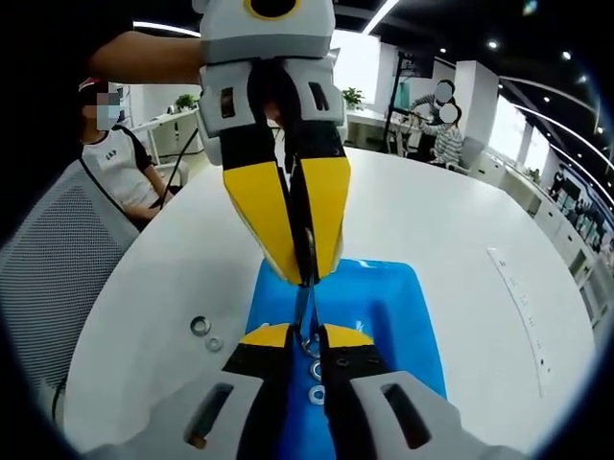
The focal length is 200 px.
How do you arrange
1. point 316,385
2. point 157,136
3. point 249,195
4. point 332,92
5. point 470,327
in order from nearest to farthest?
point 249,195 → point 332,92 → point 316,385 → point 470,327 → point 157,136

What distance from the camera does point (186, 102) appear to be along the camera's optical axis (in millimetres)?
2525

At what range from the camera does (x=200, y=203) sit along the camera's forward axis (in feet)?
0.97

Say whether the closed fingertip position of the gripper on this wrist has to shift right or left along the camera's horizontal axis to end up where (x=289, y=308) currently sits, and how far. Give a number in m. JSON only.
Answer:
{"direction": "left", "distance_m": 0.021}

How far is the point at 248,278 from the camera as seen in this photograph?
19.7 cm

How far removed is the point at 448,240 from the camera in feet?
0.90

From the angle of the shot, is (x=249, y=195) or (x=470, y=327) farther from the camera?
(x=470, y=327)

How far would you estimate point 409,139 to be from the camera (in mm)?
1872

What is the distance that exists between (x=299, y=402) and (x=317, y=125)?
17.2 cm

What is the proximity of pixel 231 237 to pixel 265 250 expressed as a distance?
0.620ft

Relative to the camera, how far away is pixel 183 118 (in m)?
2.41

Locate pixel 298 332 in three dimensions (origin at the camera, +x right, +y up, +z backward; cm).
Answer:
(-0.6, -5.9, -11.3)

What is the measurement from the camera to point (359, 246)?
9.72 inches

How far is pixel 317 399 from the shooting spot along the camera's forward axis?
110 millimetres

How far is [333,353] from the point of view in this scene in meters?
0.08

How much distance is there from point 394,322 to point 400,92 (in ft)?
6.02

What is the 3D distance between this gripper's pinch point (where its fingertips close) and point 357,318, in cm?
6.0

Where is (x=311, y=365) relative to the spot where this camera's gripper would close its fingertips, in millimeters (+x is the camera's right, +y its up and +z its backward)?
(-2, -39, -7)

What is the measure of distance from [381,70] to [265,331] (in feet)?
14.77

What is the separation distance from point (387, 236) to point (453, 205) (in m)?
0.26

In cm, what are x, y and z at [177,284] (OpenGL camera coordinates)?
(-13.9, -5.3, -17.8)

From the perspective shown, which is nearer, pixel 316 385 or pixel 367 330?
pixel 316 385

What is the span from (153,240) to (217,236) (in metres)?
0.10

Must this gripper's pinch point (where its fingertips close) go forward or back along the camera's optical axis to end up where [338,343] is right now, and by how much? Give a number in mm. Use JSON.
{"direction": "back", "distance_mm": 41}

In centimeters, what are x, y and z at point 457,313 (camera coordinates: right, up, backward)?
(16.8, -9.0, -17.0)

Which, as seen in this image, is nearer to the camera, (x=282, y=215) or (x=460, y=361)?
(x=282, y=215)

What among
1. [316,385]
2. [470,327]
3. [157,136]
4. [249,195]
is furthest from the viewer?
[157,136]
